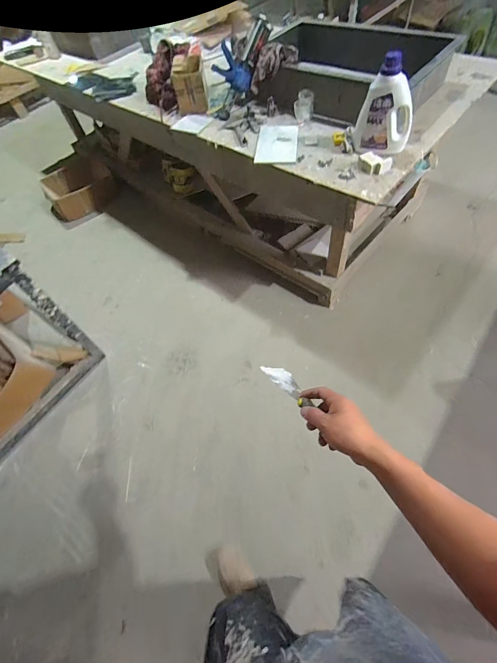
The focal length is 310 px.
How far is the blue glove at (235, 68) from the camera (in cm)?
129.3
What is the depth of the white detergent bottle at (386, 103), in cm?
106.5
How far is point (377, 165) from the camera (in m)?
1.08
